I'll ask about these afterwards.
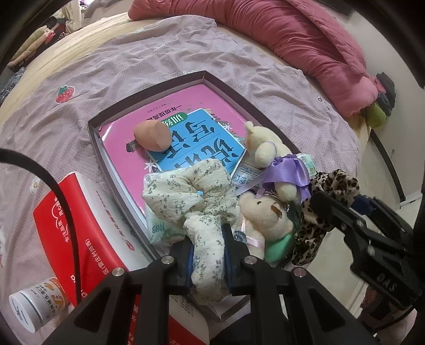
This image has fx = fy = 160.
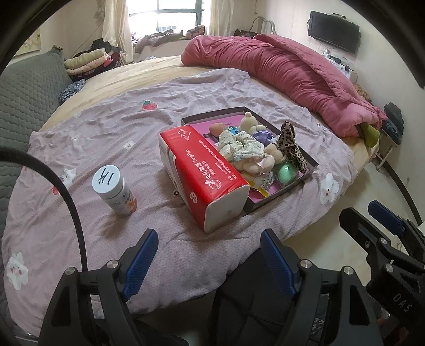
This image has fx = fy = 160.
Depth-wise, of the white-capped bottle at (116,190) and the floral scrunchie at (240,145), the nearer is the white-capped bottle.
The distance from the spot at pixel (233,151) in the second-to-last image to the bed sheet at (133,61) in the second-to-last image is 34 cm.
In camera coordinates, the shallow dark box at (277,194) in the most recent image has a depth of 28 cm.
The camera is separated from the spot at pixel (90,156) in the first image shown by 19 cm.
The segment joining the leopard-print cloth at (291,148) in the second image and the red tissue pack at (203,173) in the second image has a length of 19 cm.
